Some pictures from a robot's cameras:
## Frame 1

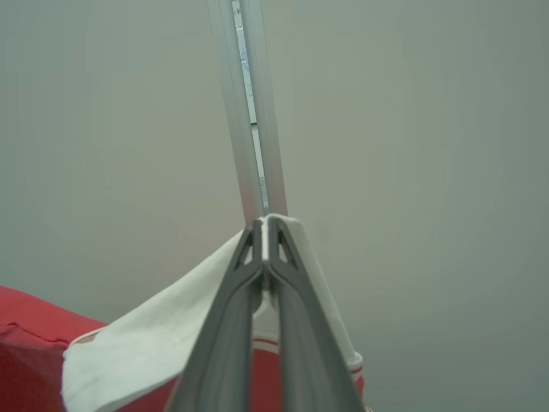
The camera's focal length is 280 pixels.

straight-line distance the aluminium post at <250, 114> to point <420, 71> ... 233mm
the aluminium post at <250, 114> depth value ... 410mm
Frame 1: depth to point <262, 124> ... 411mm
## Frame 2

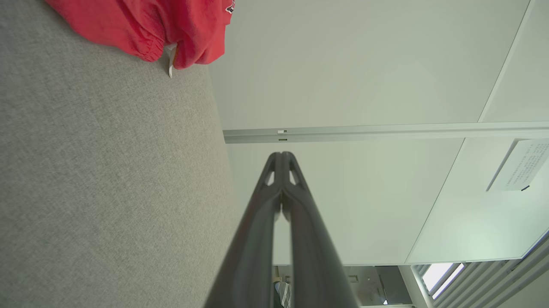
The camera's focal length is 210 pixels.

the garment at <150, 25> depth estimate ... 171mm
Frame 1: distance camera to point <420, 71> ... 379mm
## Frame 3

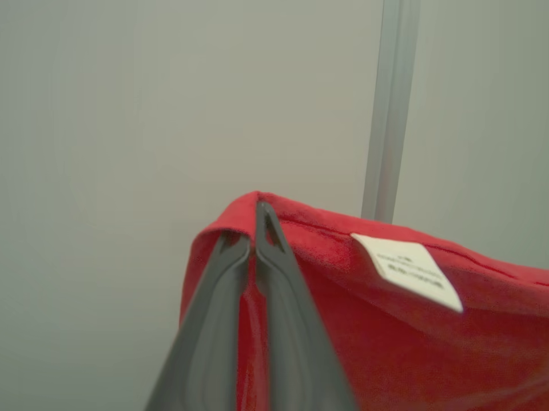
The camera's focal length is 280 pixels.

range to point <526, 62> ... 435mm
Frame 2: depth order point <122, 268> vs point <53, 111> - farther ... point <122, 268>
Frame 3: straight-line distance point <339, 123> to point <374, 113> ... 53mm
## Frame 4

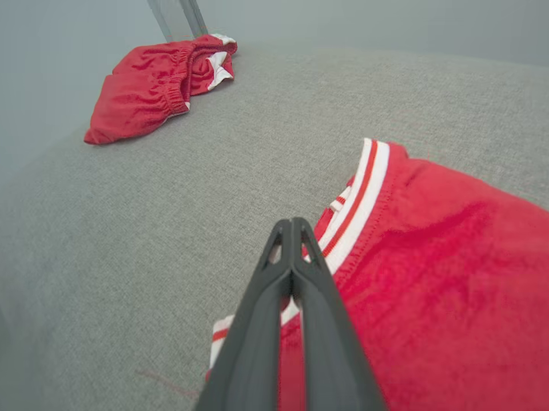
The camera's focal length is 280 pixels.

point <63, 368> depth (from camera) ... 169mm
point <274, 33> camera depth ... 718mm
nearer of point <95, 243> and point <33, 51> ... point <95, 243>
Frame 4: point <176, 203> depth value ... 226mm
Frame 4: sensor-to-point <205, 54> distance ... 368mm
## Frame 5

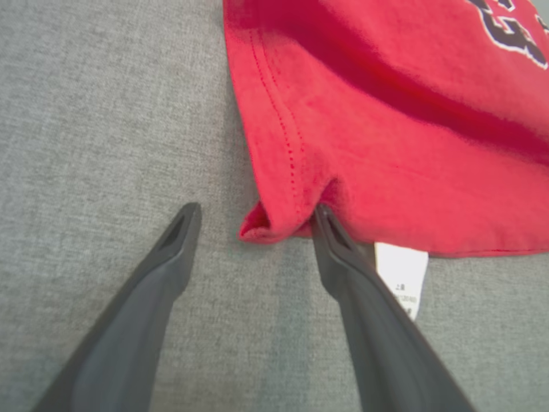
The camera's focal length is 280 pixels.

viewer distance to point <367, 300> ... 72mm
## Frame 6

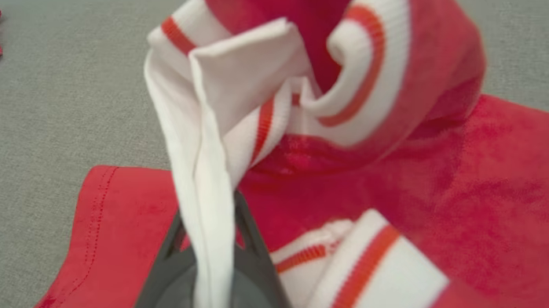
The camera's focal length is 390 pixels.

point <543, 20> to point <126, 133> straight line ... 292mm
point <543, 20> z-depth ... 291mm
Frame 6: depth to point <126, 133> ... 268mm
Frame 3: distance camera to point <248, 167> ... 342mm
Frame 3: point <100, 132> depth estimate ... 277mm
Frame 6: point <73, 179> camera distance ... 250mm
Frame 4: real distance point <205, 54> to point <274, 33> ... 438mm
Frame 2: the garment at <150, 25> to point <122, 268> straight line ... 207mm
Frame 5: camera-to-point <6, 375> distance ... 63mm
